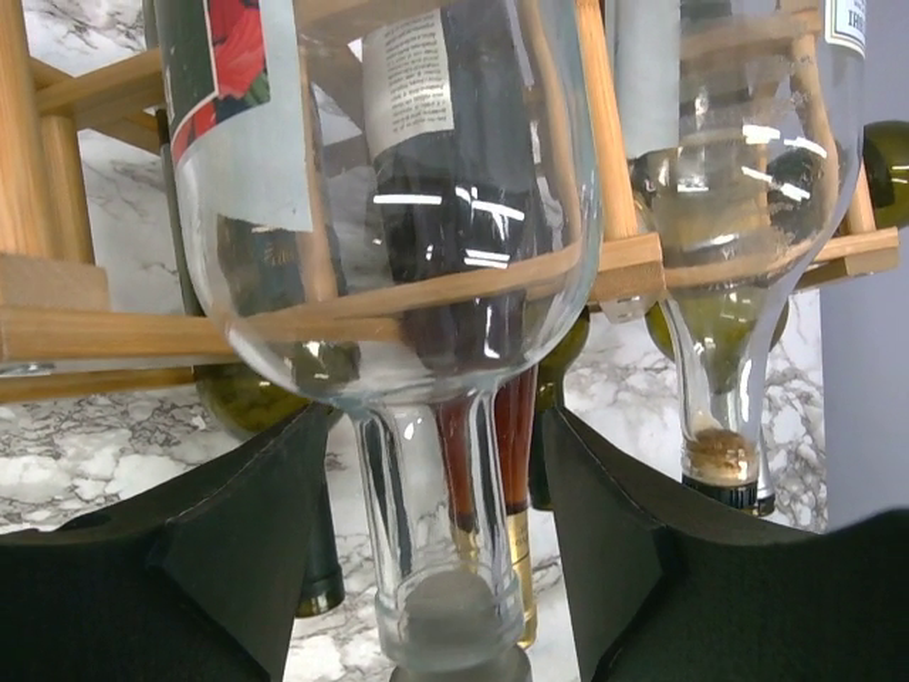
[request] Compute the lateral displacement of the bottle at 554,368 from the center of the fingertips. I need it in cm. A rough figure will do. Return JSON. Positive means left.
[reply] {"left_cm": -6}
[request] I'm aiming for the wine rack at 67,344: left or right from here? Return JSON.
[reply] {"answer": "left"}
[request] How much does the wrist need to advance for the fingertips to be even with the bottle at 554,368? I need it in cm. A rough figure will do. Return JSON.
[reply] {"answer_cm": 12}
